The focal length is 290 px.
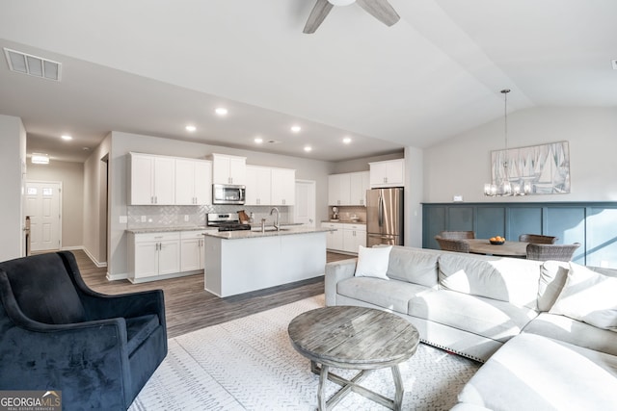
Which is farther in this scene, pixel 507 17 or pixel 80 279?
pixel 507 17

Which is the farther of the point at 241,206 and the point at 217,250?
the point at 241,206

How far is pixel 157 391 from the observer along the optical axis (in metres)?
2.06

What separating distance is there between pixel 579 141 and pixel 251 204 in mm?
6578

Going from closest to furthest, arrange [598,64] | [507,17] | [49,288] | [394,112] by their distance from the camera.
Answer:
[49,288] → [507,17] → [598,64] → [394,112]

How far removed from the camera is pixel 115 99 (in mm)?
3771

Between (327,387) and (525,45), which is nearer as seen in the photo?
(327,387)

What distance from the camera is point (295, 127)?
5266 mm

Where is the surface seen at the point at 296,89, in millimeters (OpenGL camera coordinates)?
(-167, 1602, -4000)

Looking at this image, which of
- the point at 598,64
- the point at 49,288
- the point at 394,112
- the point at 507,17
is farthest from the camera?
the point at 394,112

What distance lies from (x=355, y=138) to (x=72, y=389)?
5.65m

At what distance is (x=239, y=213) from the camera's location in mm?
6078

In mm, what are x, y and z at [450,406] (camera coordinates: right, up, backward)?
(919, -1302, -1867)

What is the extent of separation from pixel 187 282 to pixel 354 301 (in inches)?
127

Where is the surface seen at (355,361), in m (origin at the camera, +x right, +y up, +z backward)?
(0.26, -0.86, -1.58)

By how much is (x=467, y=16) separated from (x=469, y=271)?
2.67 m

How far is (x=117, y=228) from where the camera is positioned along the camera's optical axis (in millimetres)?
5297

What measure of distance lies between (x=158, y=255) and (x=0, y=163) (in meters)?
2.55

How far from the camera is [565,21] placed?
286cm

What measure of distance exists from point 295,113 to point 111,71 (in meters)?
2.41

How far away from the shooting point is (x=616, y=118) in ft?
16.1

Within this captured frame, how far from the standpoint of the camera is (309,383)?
212 centimetres

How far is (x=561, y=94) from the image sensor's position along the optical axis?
15.8 ft
